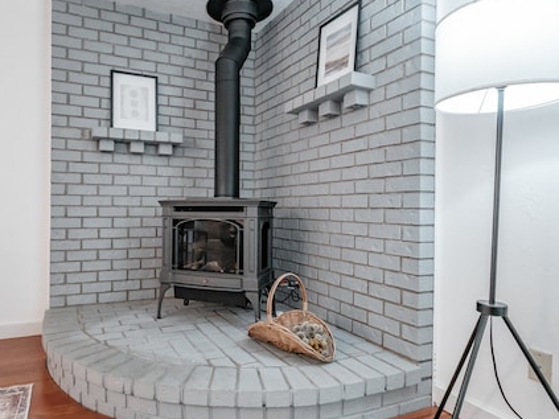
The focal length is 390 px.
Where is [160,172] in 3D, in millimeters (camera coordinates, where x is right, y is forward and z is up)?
(-908, 2831, 281)

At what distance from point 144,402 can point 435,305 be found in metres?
1.35

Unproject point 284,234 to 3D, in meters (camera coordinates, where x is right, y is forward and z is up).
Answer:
(0.02, 2.80, -0.18)

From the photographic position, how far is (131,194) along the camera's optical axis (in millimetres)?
2730

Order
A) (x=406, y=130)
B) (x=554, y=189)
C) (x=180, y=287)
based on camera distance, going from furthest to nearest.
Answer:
(x=180, y=287), (x=406, y=130), (x=554, y=189)

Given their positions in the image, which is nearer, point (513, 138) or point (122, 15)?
point (513, 138)

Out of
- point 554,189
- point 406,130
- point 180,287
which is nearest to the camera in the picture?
point 554,189

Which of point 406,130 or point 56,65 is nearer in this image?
point 406,130

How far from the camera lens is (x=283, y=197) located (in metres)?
2.81

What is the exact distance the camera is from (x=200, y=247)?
238 centimetres

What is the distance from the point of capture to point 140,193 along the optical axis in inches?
109

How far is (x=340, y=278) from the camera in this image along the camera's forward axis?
2.28 m

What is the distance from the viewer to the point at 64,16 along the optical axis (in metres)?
2.48

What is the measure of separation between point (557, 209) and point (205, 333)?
1.64 metres

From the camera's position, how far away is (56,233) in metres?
2.48

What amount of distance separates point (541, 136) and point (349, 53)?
105 centimetres

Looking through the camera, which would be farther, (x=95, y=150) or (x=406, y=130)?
(x=95, y=150)

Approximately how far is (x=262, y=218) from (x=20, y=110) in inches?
72.8

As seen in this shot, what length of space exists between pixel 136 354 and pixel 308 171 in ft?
4.90

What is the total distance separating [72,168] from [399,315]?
222 cm

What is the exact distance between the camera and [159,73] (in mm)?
2800

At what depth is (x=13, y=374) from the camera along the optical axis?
6.24 ft

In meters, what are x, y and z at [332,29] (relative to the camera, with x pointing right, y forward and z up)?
(0.30, 2.33, 1.06)
